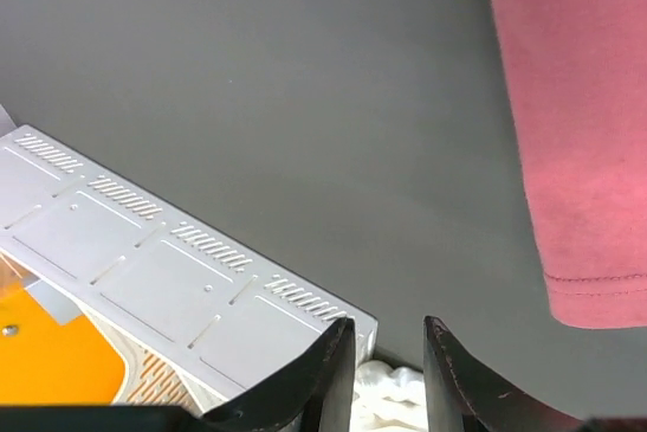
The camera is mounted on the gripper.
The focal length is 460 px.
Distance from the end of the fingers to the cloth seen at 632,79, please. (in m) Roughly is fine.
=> 0.10 metres
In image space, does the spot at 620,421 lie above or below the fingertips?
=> below
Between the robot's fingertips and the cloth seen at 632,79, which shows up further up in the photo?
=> the cloth seen at 632,79
